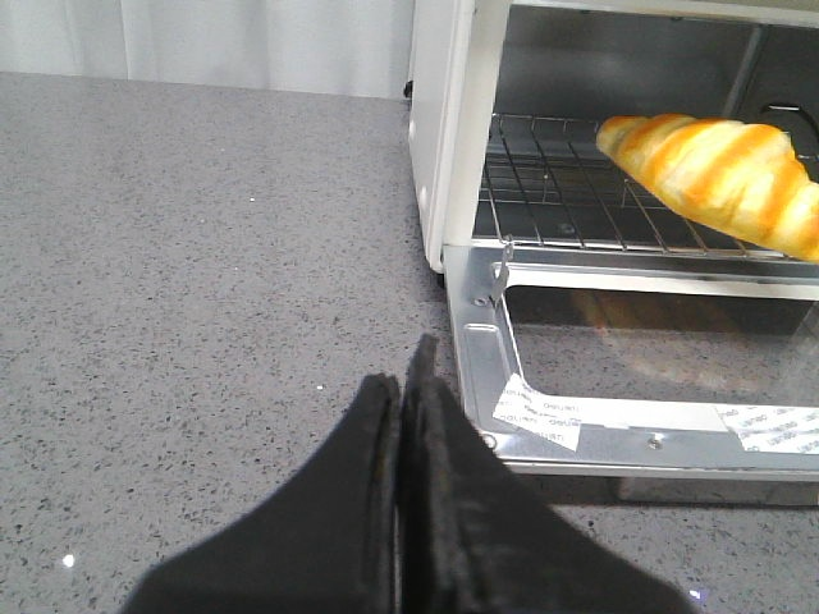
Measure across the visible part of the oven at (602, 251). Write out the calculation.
Real span ≈ 23.1 cm
Endpoints: (425, 251), (772, 251)
Span in pixels = 772 - 425 = 347 px
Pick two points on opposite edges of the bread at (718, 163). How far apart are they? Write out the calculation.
Real span ≈ 6.3 cm
Endpoints: (700, 221), (733, 120)
Span in pixels = √((733 - 700)² + (221 - 120)²) = 106 px
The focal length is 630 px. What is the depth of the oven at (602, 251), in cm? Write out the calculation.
Distance = focal length × real span / span in pixels = 630 × 23.1 / 347 = 41.9 cm
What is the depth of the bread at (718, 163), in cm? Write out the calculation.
Distance = focal length × real span / span in pixels = 630 × 6.3 / 106 = 37.4 cm
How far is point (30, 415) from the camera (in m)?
0.30
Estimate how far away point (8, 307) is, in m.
0.37
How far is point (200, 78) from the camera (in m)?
0.71
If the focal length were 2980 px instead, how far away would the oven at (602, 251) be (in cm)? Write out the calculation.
Distance = focal length × real span / span in pixels = 2980 × 23.1 / 347 = 198.4 cm
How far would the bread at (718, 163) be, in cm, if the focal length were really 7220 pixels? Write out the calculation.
Distance = focal length × real span / span in pixels = 7220 × 6.3 / 106 = 429.1 cm
